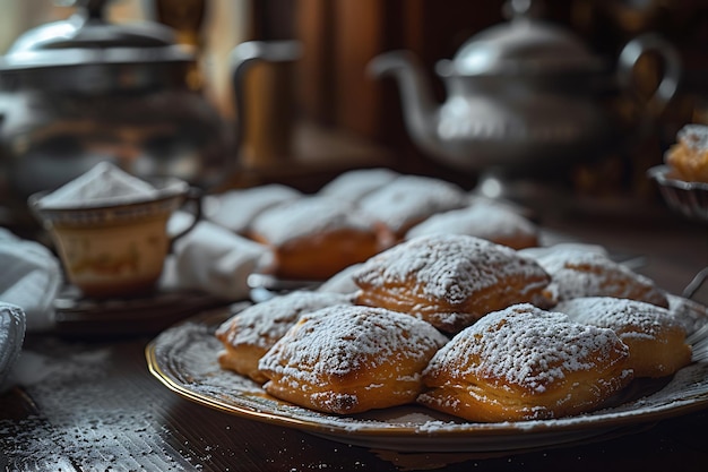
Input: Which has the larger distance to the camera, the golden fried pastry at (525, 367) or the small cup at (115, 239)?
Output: the small cup
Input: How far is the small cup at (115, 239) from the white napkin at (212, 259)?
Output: 5.8 cm
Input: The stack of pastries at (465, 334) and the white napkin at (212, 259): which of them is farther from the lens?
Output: the white napkin
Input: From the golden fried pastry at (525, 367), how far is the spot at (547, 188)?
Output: 59.6 cm
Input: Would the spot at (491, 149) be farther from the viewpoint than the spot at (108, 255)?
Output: yes
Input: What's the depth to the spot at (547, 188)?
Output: 113.2 cm
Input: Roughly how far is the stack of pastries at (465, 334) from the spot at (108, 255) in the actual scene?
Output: 24.1 cm
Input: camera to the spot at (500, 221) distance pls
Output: 82.9 cm
